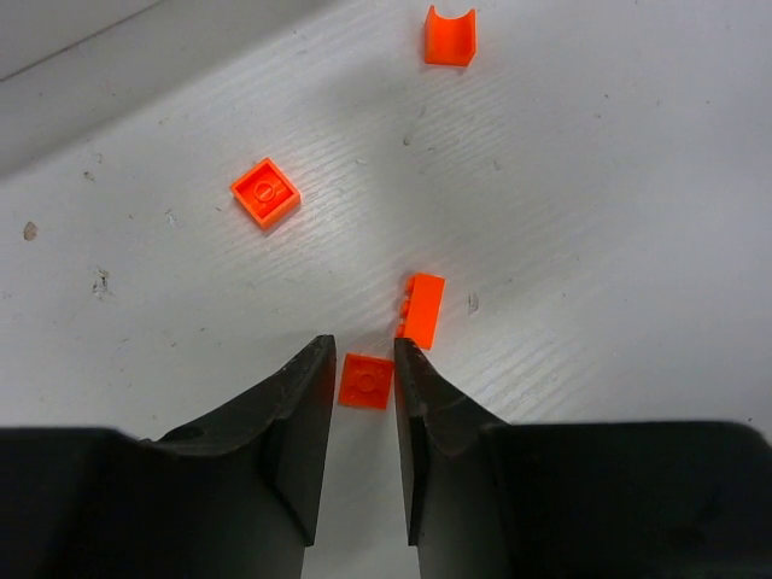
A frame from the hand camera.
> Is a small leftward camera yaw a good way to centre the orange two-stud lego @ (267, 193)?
yes
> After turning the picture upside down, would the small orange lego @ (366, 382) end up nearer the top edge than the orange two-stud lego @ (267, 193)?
yes
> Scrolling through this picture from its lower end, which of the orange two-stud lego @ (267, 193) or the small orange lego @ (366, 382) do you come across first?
the small orange lego
